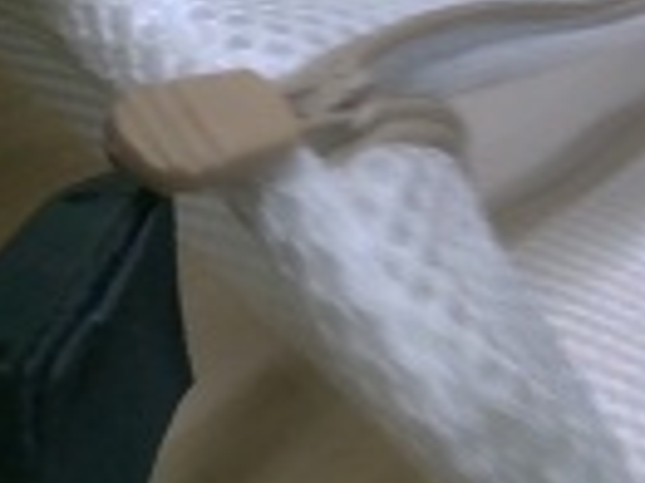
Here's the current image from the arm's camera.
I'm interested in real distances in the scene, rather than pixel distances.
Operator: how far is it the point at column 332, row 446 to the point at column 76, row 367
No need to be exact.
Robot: approximately 9 cm
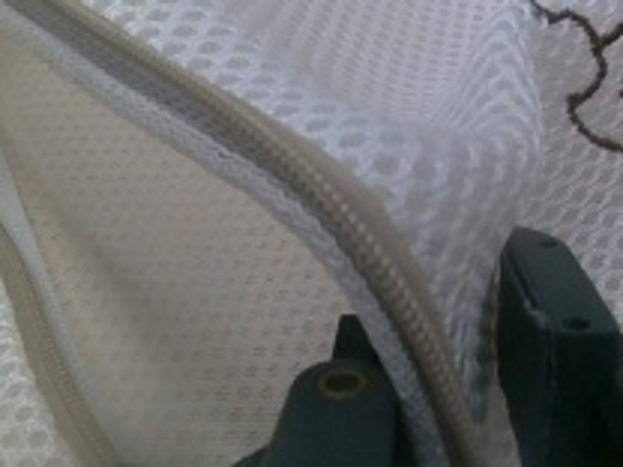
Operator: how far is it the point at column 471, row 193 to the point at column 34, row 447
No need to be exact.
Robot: approximately 8 cm
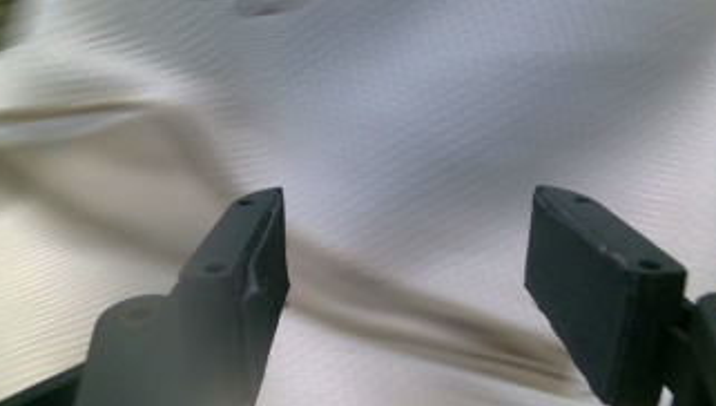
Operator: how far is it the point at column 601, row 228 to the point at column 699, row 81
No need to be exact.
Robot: approximately 17 cm
